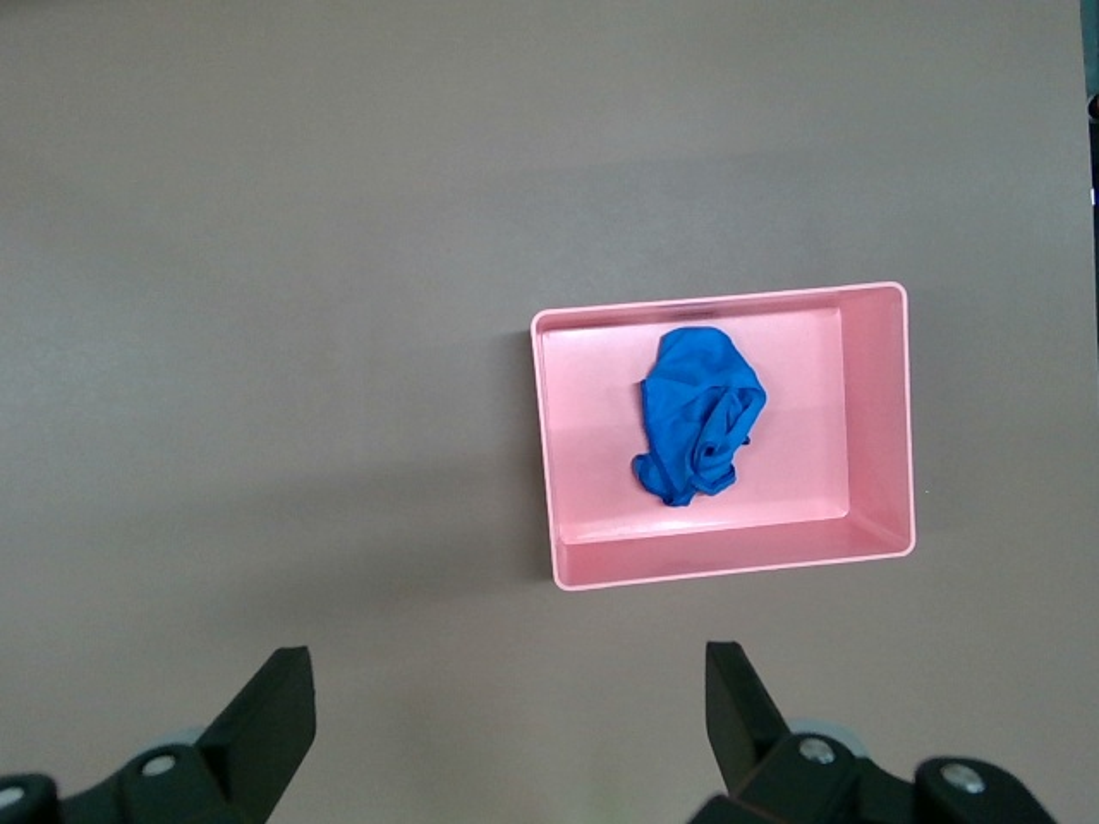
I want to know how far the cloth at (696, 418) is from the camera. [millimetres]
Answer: I'd estimate 623 millimetres.
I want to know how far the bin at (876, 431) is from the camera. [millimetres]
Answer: I'd estimate 619 millimetres.
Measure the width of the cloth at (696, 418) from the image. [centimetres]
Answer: I'd say 10.8 centimetres.
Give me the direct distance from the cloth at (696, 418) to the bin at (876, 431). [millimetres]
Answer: I'd say 169 millimetres.
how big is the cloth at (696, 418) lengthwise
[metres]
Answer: Looks like 0.168 metres.
